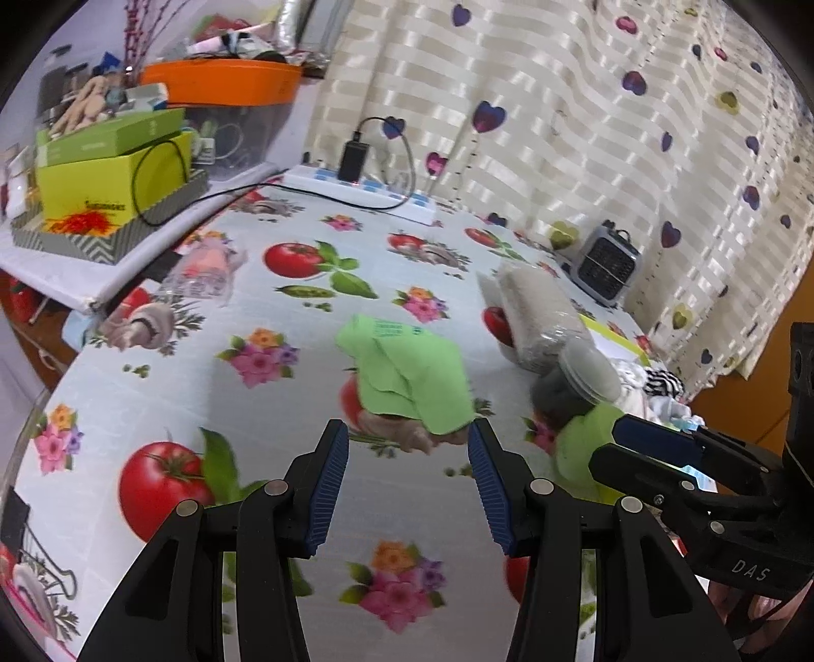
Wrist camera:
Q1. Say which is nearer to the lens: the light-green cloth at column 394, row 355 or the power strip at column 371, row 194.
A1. The light-green cloth

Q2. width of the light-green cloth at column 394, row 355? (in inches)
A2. About 4.1 inches

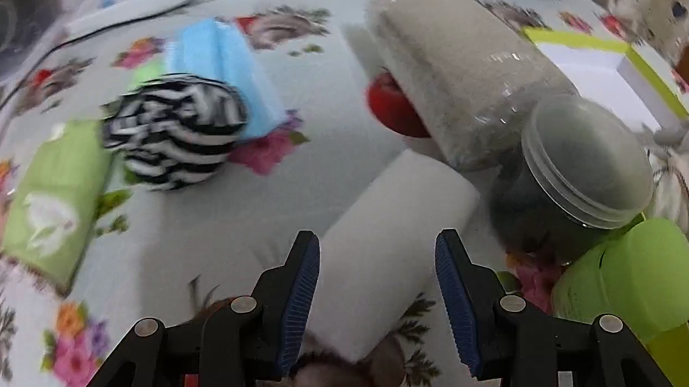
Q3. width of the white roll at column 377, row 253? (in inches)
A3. About 1.9 inches

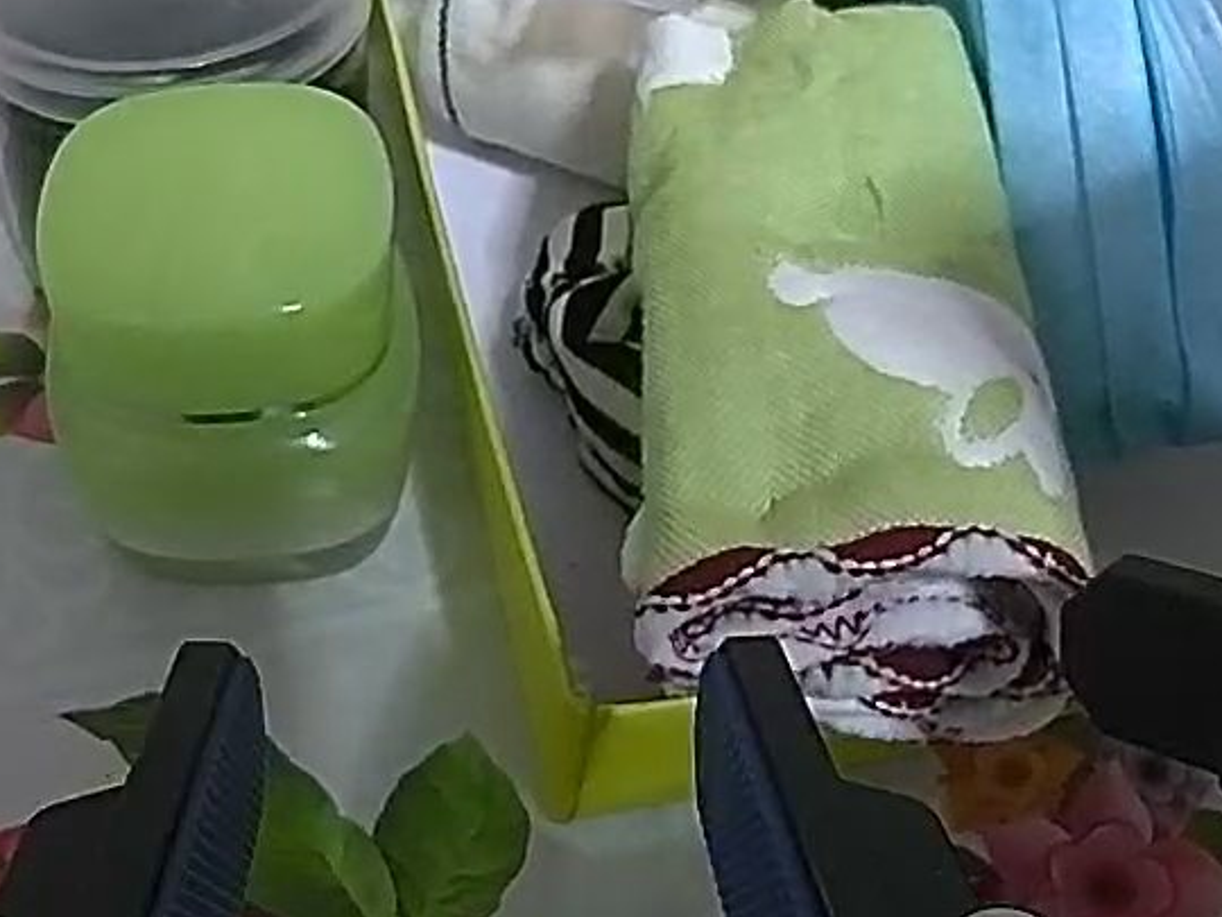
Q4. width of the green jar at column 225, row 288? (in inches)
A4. About 1.9 inches

